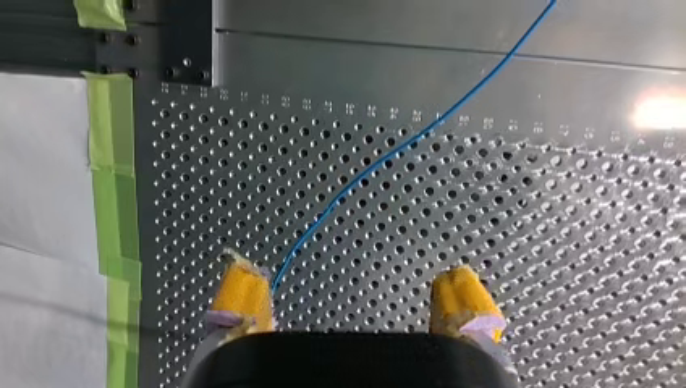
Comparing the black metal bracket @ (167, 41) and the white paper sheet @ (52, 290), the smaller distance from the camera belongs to the black metal bracket.
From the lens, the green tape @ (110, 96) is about 18.8 inches away.
